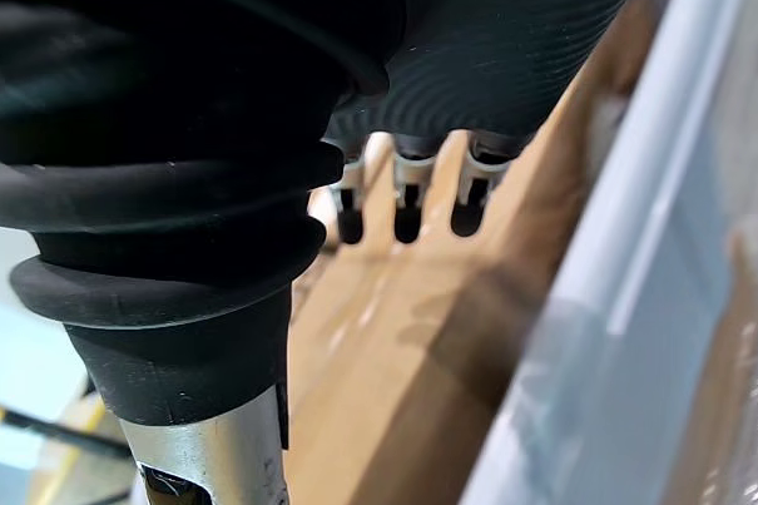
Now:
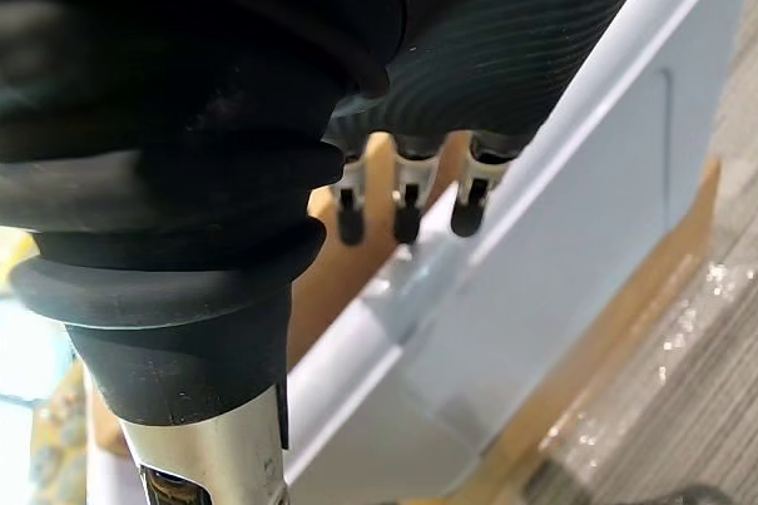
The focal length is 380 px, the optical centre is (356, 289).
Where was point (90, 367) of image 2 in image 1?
on the gripper
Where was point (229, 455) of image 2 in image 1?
on the gripper
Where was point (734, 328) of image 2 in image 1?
out of view
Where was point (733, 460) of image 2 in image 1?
out of view
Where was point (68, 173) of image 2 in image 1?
on the gripper
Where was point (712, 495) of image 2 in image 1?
out of view
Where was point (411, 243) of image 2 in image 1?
on the gripper
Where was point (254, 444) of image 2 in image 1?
on the gripper
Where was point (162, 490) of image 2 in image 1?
on the gripper
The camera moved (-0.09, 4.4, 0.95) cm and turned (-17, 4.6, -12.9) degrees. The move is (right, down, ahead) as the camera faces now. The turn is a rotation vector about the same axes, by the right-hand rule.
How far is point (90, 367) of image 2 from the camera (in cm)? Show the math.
Match in image 1: it moves with the camera, so can't triangulate
Estimated depth: about 6.3 cm
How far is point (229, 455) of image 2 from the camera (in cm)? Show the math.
Match in image 1: it moves with the camera, so can't triangulate
Estimated depth: about 7.3 cm
